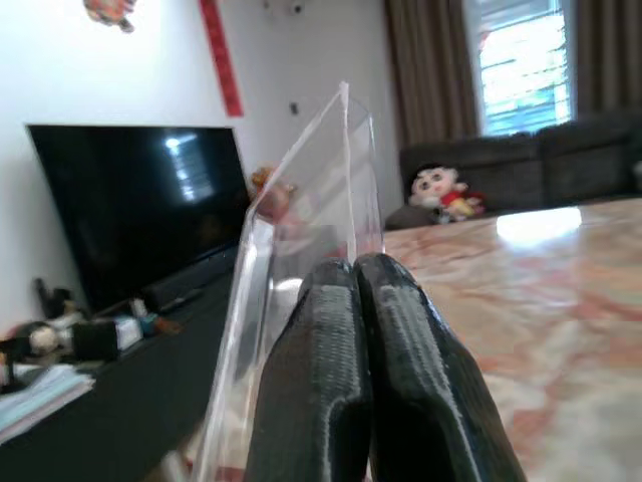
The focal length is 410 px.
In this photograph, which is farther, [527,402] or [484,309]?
[484,309]

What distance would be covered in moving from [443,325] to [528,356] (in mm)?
476

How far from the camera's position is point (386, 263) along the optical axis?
0.085 meters

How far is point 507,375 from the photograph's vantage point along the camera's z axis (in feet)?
1.452

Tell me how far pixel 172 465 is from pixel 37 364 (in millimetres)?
443

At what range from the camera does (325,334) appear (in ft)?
0.204

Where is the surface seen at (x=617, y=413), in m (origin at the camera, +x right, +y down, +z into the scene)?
(0.260, 0.153, 0.354)

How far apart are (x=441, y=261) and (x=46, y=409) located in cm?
94.0

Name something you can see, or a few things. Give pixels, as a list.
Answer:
- dark TV [141,201]
- transparent box [302,242]

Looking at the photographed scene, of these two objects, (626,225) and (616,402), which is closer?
(616,402)

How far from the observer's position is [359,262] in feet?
0.295

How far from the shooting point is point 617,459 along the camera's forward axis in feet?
1.008

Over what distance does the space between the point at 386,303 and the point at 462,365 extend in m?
0.016

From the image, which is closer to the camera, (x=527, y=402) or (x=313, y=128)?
(x=313, y=128)

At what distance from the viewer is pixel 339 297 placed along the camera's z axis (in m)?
0.070

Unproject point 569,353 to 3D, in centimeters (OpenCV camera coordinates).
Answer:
(28.2, 13.1, 45.8)

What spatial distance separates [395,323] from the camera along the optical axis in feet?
0.214

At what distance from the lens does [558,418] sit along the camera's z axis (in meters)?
0.362
